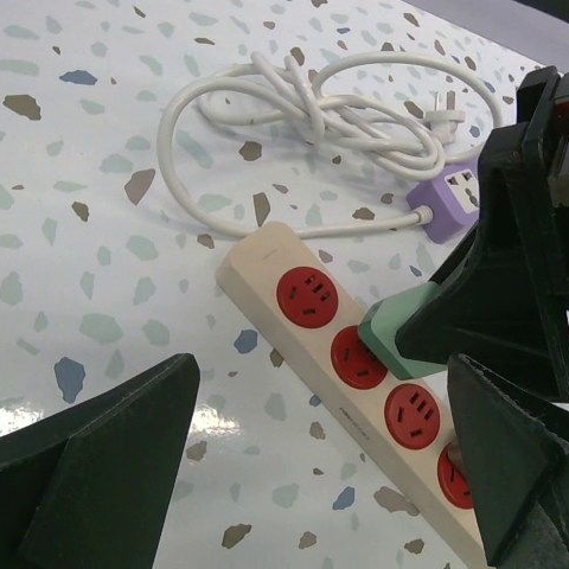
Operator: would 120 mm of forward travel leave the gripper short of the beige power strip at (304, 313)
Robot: No.
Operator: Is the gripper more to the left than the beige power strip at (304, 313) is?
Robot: No.
